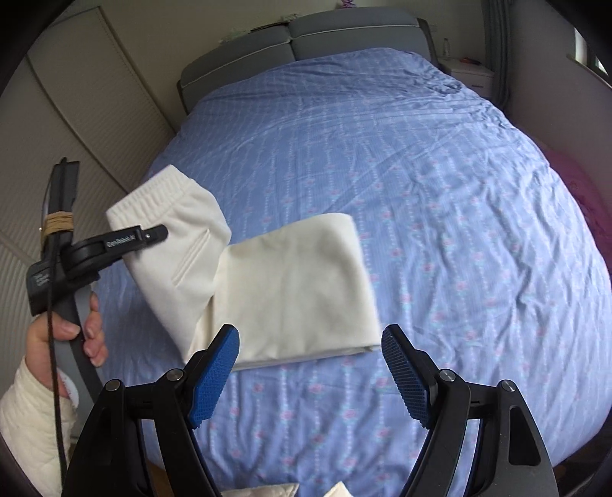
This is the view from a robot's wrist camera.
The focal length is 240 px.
(1) depth from camera for the ribbed waistband located at [165, 202]
Solution: 26.1 cm
(2) Does the blue flowered bed located at [420, 190] lie beyond 30 cm of the camera? (Y/N)
Solution: Y
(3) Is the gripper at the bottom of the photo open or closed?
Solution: It is open, with its two blue-padded jaws apart.
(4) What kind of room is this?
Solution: It looks like a bedroom.
(5) which is nearer, point [468, 319] or point [245, 73]
Solution: point [468, 319]
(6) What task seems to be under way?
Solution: A cream-coloured piece of clothing seems to be being folded.
